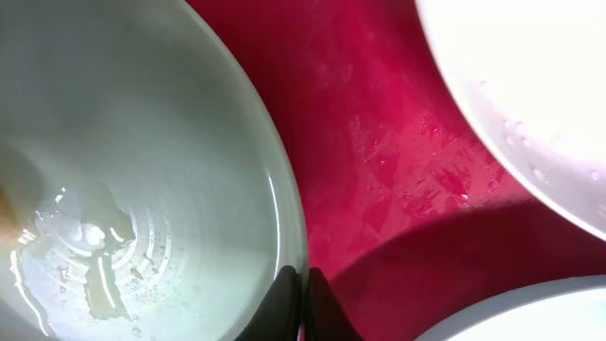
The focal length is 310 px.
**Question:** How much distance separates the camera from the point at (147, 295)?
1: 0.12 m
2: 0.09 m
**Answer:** 1

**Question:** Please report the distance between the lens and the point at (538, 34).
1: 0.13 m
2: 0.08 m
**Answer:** 2

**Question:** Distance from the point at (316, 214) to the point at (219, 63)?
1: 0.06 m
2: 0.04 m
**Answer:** 1

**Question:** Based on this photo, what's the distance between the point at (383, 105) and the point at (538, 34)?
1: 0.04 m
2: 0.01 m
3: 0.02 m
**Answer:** 1

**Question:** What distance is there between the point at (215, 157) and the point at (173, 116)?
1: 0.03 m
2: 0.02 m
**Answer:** 2

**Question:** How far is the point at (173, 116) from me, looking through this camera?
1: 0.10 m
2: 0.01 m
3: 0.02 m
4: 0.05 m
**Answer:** 1

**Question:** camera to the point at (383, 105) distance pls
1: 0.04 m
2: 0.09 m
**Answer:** 2

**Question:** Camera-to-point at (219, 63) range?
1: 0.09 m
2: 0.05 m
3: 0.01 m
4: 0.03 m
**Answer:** 1

